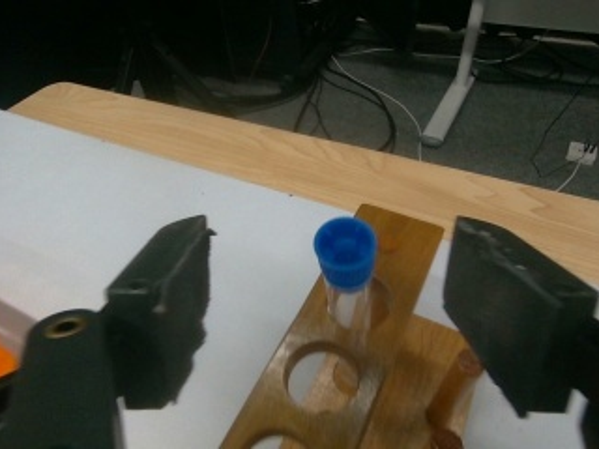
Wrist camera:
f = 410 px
Which one's further back, the small blue-capped tube at column 347, row 268 or the spot at column 57, row 173? -> The spot at column 57, row 173
Using depth, how far is the spot at column 416, row 212 from the small blue-capped tube at column 347, row 268? -> 220 millimetres
The spot at column 416, row 212 closer than the spot at column 397, row 365? (Y/N) -> N
distance camera the spot at column 504, row 238 -> 88 millimetres
Am I right that the spot at column 253, row 232 is closer to the camera than the spot at column 525, row 347, or not? (Y/N) -> N
In this picture, how far from the camera is the spot at column 203, row 171? -> 333 millimetres
From the spot at column 57, row 173, how far is the spot at column 397, row 365? -> 320 millimetres
